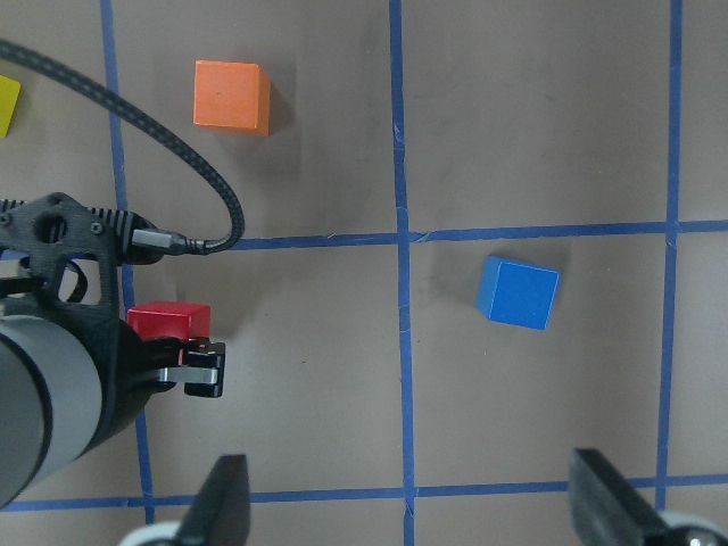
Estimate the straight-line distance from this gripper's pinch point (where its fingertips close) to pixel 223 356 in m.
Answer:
0.20

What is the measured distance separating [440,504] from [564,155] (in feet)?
1.11

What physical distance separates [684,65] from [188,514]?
0.51 m

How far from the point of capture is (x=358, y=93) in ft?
1.48

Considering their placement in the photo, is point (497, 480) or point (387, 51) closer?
point (387, 51)

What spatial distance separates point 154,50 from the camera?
0.45 m

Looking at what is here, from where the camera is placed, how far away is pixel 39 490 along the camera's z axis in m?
0.49

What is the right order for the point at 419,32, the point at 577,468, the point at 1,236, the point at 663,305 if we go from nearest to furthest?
the point at 577,468, the point at 1,236, the point at 419,32, the point at 663,305

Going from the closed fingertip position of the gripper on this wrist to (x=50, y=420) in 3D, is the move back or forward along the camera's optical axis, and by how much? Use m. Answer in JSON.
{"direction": "forward", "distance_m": 0.051}

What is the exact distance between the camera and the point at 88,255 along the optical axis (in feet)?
0.90

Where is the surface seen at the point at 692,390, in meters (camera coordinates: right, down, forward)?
(0.299, 0.108, 0.484)

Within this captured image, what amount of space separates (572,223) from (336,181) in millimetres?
211

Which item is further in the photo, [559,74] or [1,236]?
[559,74]

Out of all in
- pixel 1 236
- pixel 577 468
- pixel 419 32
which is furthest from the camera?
pixel 419 32

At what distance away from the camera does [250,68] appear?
401mm

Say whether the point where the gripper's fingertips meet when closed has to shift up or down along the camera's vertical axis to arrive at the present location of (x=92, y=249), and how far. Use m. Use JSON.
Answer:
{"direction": "up", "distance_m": 0.070}

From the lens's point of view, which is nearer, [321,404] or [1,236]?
[1,236]

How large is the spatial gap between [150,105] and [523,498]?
489mm

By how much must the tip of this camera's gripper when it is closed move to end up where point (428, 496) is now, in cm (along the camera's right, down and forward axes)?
(4.6, 15.2, 33.6)

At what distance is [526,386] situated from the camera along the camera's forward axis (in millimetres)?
483

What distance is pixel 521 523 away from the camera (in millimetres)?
500

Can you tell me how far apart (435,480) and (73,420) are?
0.35 meters

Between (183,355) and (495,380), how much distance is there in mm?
277

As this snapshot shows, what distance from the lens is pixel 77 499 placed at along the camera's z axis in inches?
19.53

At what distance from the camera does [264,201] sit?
1.517 ft

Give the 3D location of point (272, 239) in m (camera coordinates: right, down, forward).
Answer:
(-0.083, -0.030, 0.466)

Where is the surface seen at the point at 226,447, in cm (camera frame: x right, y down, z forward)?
(-12.9, 16.2, 49.0)
